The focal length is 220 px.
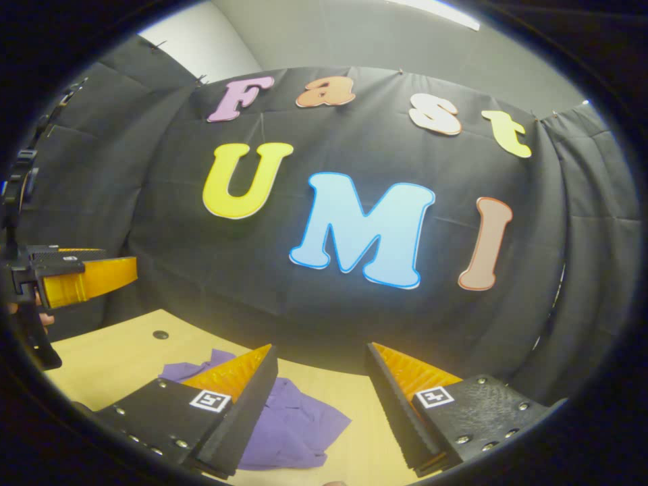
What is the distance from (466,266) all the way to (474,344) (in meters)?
0.284

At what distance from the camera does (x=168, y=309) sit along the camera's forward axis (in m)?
0.643

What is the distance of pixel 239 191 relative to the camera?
2.066 ft

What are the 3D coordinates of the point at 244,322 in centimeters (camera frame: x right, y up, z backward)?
(-23.5, -26.6, -57.5)

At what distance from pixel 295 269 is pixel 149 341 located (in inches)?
20.69

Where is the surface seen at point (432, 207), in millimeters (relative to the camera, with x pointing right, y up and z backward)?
(285, 107, -516)

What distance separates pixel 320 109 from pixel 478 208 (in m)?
0.614

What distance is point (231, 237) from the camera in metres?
0.610

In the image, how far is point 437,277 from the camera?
0.503 m

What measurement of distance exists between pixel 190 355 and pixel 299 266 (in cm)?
43.9

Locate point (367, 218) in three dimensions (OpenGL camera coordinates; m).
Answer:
(0.109, 0.070, -0.533)

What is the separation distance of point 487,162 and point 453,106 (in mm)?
282

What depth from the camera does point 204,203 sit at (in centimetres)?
64.5

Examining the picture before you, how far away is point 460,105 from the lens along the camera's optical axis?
20.78 inches

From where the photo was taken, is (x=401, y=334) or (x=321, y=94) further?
(x=321, y=94)

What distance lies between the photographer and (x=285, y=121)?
2.089ft

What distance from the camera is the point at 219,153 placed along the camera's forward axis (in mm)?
657

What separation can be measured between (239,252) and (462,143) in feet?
2.583

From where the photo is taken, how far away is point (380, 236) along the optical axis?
524 mm
